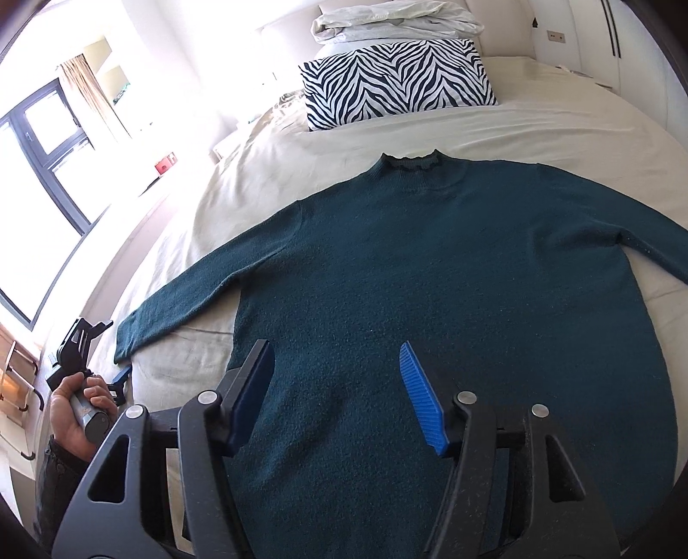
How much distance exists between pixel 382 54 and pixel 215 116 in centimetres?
171.2

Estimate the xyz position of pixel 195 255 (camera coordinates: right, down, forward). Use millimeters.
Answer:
(-279, -41, 478)

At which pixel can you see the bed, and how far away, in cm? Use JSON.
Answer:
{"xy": [258, 181], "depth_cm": 60.6}

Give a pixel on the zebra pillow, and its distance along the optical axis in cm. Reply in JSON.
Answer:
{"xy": [395, 81], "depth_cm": 59.2}

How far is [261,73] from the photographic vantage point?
1483 millimetres

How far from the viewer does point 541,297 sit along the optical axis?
0.197 meters

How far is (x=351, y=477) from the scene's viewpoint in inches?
6.60

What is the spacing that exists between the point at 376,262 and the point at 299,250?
117 mm

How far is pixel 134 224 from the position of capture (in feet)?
3.826

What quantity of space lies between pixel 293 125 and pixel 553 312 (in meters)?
0.978

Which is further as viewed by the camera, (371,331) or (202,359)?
(202,359)

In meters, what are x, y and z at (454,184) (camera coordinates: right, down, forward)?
(0.173, -0.133, 0.340)

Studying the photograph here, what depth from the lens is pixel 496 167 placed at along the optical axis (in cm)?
32.8

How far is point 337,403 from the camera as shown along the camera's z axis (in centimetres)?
21.6

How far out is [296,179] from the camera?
1.745 ft

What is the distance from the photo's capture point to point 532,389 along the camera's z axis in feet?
0.514

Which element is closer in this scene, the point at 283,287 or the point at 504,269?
the point at 504,269

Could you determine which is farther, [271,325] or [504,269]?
[271,325]

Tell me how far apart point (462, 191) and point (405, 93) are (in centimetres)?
48.0
